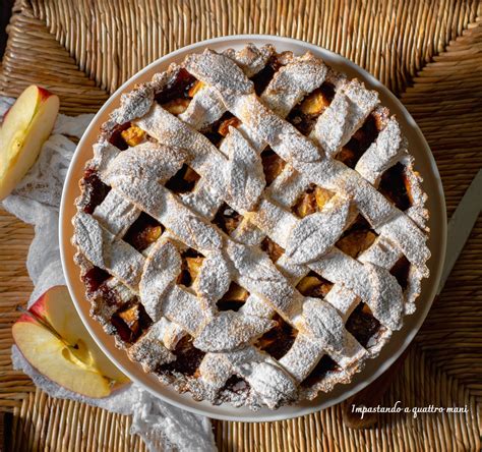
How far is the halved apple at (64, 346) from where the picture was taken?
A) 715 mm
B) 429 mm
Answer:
A
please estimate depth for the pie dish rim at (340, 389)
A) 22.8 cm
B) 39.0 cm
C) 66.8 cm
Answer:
C
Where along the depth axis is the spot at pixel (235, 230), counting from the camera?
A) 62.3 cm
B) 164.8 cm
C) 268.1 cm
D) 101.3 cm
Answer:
A
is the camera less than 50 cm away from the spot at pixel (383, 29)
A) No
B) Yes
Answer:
A
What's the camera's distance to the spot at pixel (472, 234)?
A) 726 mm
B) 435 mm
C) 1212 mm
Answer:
A
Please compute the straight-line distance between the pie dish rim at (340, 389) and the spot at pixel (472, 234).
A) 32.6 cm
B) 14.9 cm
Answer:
B
